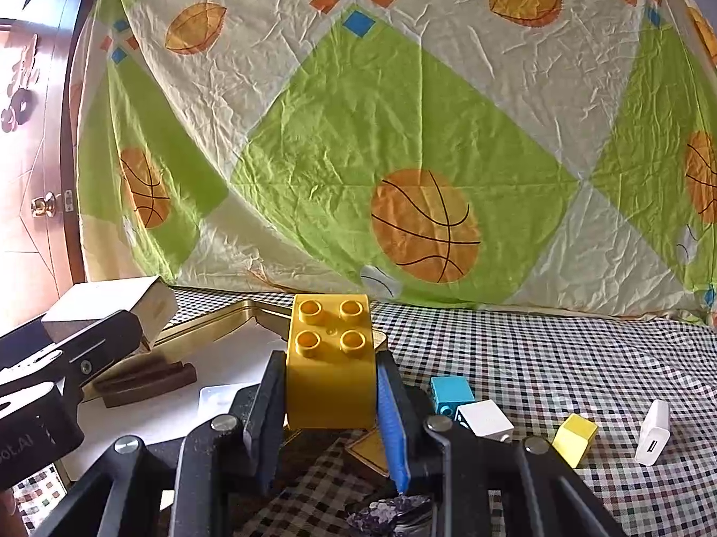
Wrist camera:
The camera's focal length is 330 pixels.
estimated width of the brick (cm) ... 3
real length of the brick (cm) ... 5
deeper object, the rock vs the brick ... rock
